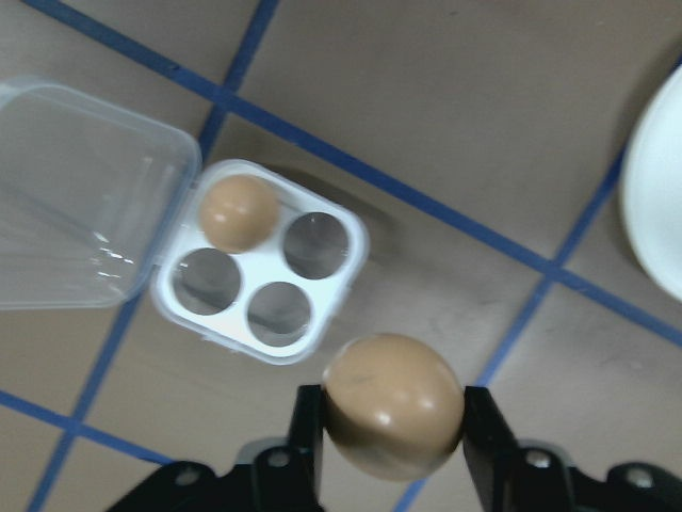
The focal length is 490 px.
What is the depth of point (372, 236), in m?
0.336
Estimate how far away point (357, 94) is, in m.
0.311
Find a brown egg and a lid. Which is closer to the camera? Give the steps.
Brown egg: pixel (393, 405), depth ≈ 13.6 cm
Lid: pixel (91, 204), depth ≈ 30.1 cm
Compare the depths: 13.6 < 30.1
Closer to the camera: brown egg
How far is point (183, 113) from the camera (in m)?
0.302
